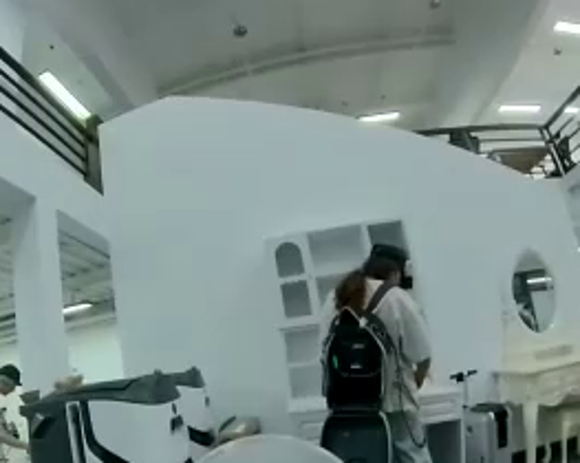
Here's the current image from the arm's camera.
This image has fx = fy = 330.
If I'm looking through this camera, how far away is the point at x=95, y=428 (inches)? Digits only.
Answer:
35.5
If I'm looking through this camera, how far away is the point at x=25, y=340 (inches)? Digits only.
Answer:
56.1
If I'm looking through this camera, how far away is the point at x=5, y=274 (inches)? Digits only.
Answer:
114.2
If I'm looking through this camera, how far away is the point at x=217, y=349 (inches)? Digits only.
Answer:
87.9
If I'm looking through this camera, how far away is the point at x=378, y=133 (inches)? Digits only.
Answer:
113.0
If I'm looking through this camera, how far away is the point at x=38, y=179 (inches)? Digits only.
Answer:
73.6
